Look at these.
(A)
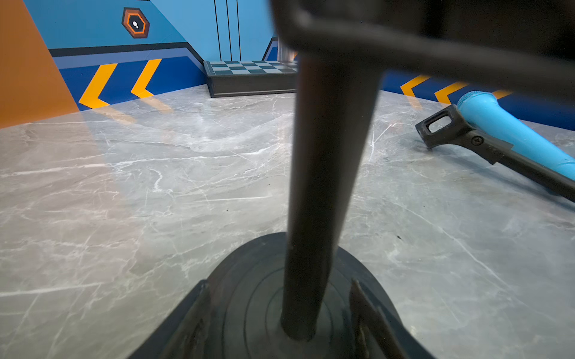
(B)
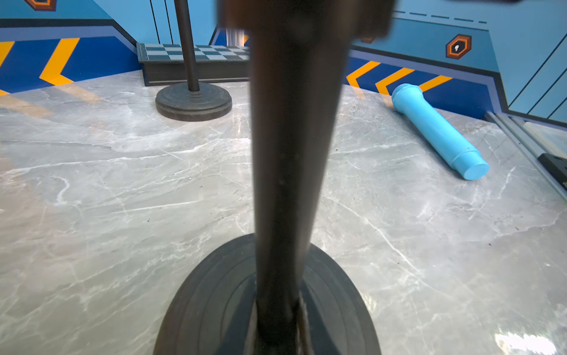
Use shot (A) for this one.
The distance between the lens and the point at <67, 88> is 330 mm.
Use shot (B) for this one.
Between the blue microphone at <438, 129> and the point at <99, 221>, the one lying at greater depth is the blue microphone at <438, 129>.
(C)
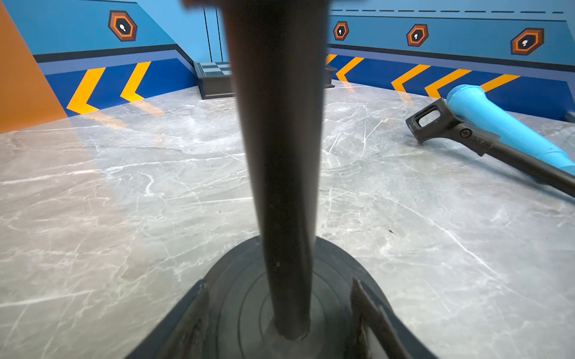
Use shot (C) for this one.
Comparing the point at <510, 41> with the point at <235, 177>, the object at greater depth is the point at <510, 41>.
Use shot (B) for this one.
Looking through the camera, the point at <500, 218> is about 203 mm away.
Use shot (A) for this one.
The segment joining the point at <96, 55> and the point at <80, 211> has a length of 320 mm.
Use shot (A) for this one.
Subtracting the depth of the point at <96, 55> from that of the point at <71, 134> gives -81 mm.
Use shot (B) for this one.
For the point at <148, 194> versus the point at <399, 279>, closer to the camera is the point at <399, 279>.
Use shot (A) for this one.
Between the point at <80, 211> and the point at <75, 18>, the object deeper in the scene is the point at <75, 18>.
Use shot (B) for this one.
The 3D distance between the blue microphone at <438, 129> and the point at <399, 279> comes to 244 mm.
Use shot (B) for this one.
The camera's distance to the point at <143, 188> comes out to 181 mm.
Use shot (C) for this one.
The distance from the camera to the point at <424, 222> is 173 mm.
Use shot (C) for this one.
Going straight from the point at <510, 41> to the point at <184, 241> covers 687 mm.
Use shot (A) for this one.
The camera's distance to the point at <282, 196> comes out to 193 mm.
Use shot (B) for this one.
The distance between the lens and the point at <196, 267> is 125 mm.
